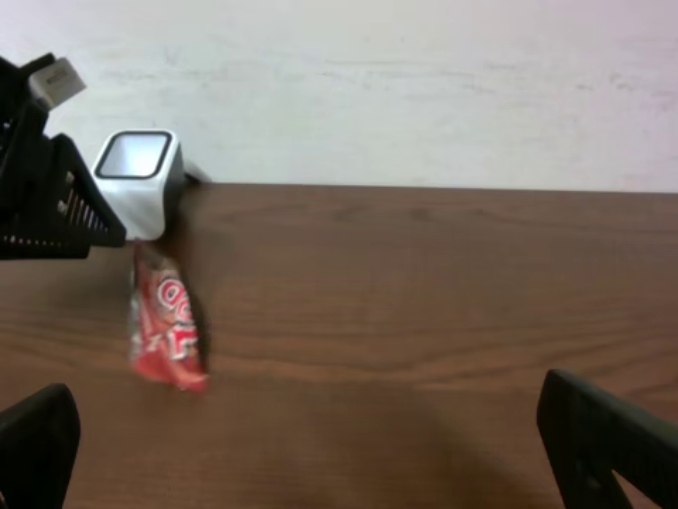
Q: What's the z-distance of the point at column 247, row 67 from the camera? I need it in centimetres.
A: 52.4 cm.
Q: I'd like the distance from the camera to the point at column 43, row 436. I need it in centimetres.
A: 7.8 cm.
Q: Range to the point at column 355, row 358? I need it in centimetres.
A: 34.0 cm.
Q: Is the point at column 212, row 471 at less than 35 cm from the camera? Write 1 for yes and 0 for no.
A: 1
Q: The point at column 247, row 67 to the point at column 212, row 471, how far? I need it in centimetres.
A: 43.6 cm.
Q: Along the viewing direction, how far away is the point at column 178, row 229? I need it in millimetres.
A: 492 mm.
